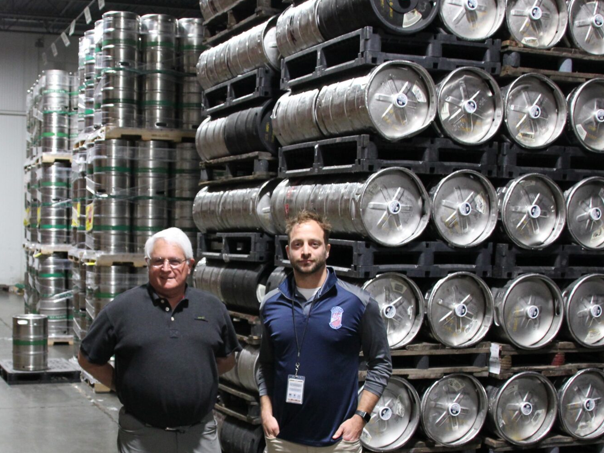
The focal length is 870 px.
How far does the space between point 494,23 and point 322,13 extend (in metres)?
1.06

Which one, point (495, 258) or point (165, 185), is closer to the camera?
point (495, 258)

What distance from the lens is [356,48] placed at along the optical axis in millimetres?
5664

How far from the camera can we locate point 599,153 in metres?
5.82

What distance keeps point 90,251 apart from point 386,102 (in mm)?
7324

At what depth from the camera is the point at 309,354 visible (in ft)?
13.1

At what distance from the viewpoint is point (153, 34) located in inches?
434

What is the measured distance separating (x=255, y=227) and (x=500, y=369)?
84.9 inches

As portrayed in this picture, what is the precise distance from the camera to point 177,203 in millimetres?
11067

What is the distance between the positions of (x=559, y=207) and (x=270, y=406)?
2.50 m

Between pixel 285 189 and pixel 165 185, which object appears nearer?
pixel 285 189

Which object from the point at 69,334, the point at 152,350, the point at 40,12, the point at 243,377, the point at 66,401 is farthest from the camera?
the point at 40,12

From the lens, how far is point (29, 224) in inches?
688

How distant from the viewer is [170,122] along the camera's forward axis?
11.0 meters

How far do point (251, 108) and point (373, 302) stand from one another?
3.15 meters

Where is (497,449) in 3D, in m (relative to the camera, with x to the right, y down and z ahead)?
(1.20, 1.38, 5.40)

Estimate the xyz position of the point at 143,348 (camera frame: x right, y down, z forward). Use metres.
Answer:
(-0.75, 0.57, 3.99)

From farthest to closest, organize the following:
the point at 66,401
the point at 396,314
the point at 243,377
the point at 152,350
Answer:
1. the point at 66,401
2. the point at 243,377
3. the point at 396,314
4. the point at 152,350

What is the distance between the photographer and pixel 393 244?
519 cm

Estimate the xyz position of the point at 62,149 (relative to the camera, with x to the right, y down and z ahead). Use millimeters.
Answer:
(-4241, -1378, 15178)

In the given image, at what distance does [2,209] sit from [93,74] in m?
15.3

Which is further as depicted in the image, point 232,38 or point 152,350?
point 232,38

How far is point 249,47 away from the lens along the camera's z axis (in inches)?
268
